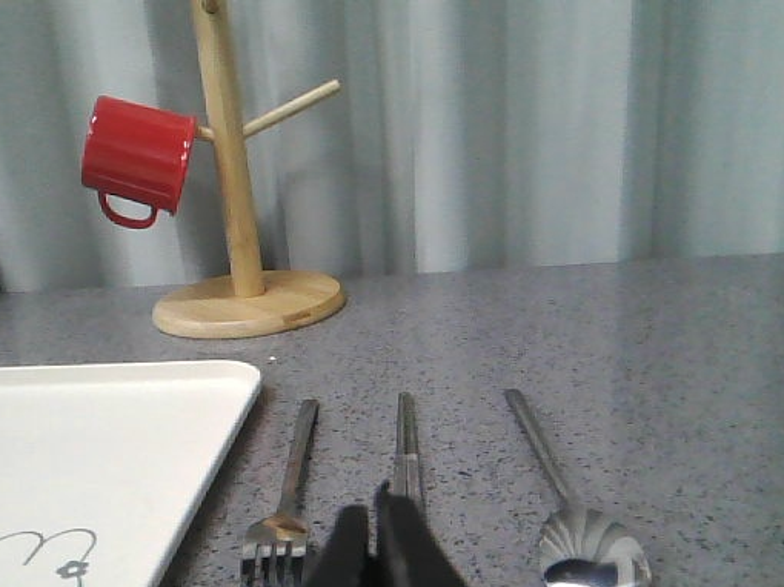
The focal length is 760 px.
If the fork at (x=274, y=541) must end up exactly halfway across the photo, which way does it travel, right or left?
right

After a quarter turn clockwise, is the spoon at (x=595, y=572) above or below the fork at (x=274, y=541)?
below

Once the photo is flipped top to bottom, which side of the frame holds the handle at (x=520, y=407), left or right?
right

